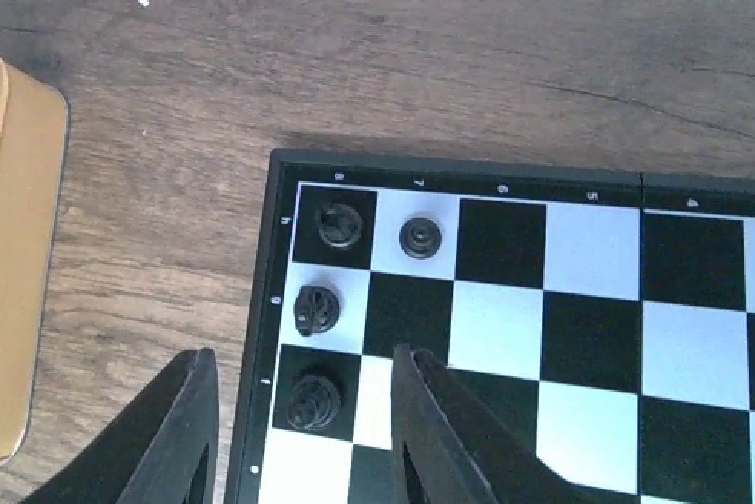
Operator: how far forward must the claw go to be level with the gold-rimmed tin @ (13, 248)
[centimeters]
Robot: 14.4 cm
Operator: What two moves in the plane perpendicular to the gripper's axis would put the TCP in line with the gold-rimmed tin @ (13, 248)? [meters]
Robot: Left 0.124 m, down 0.067 m
